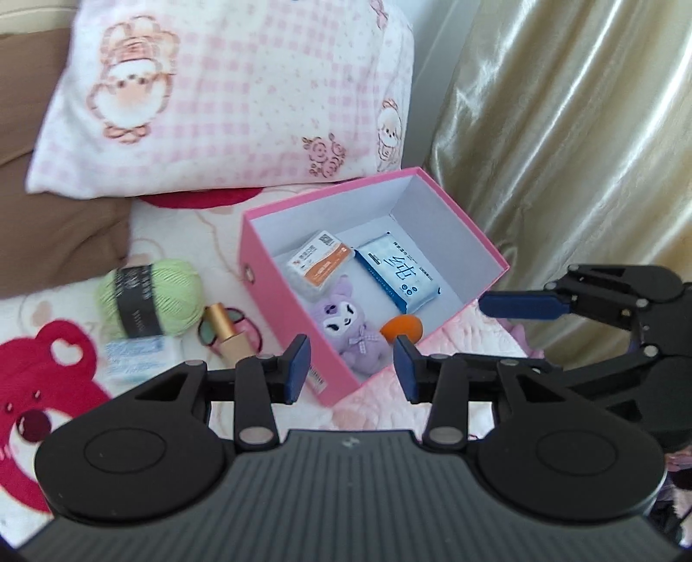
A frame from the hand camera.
Operator: From the camera's view, is it untrue that the gold tube is not to the left of the purple plush?
Robot: yes
Operator: Explaining to a person looking back at the camera: is the small blue-white packet at column 139, row 355 on their left or right relative to the blue tissue pack?
Robot: right
Operator: Which side of the orange-and-white packet at column 318, row 264, left or right in the camera view, faces away from the green yarn ball?
Robot: right
Operator: In image terms, which way, right or left, should the gripper shift to go from the orange-and-white packet at column 318, row 264 over to the green yarn ball?
Robot: left
Operator: One person says the gold tube is left of the blue tissue pack in the camera view; another says right. Which word did the correct person use: left or right?
Robot: left
